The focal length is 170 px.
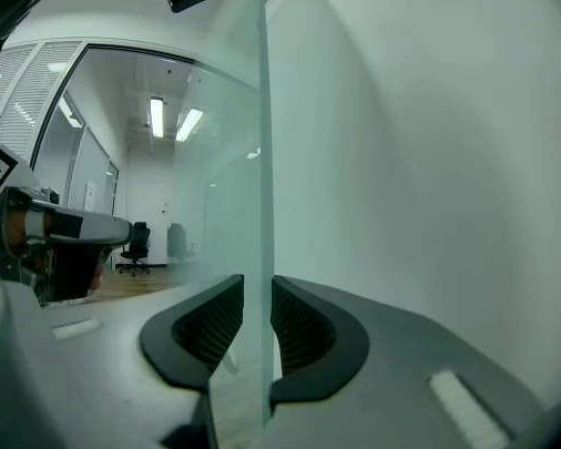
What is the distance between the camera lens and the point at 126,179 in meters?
2.697

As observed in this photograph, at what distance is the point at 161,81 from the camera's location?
1.737 metres

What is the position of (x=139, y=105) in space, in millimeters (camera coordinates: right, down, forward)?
(-2695, -2193, 2030)

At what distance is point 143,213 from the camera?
115.47 inches

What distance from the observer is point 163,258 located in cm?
315.9

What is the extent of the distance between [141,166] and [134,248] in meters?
1.860

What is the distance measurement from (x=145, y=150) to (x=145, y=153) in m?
0.087

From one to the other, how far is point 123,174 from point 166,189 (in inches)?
41.82

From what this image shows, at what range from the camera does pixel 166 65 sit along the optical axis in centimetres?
151.2

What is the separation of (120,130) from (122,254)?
2.436 metres

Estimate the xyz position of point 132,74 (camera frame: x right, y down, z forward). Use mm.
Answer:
(-2336, -2307, 1384)

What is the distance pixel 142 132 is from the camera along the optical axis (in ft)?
8.543

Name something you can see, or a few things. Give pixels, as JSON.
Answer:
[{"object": "white wall", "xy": [439, 142]}, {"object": "glass door", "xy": [238, 176]}]

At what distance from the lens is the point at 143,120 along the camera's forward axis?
94.45 inches

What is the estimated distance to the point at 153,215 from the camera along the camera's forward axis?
10.056 feet
